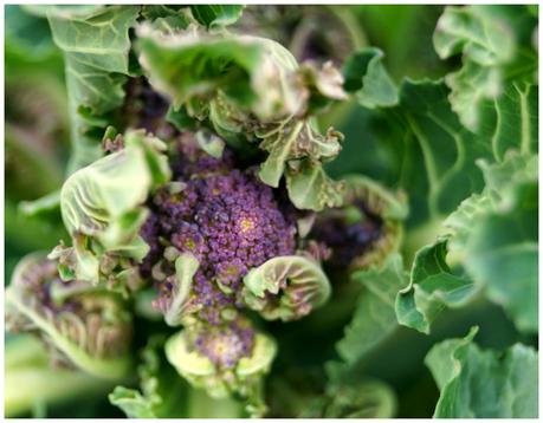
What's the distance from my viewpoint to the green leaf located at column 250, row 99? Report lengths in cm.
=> 43 cm
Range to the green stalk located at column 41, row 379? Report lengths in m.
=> 0.57 m
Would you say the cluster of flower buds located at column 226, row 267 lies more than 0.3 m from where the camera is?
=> yes
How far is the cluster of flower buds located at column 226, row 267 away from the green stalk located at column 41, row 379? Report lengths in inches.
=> 5 in
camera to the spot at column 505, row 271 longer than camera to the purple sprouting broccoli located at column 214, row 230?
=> no
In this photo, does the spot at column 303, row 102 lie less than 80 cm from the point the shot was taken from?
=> yes
